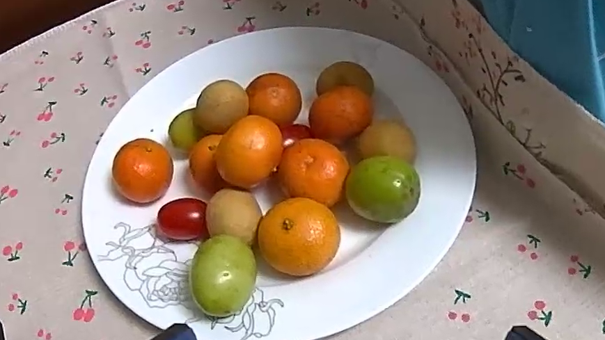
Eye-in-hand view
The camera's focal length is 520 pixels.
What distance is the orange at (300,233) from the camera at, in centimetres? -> About 20.9 centimetres
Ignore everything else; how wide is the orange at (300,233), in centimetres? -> About 3.4 centimetres
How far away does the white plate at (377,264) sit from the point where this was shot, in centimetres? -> About 21.9 centimetres
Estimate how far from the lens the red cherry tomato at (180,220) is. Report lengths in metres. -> About 0.232 metres
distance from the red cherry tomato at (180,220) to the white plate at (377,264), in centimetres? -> About 9.3 centimetres
